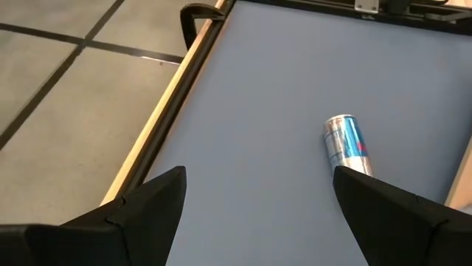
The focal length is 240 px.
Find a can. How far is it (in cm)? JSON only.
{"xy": [344, 142], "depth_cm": 33.8}
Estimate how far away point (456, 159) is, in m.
0.373
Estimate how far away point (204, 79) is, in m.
0.461
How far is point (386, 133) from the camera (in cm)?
40.0
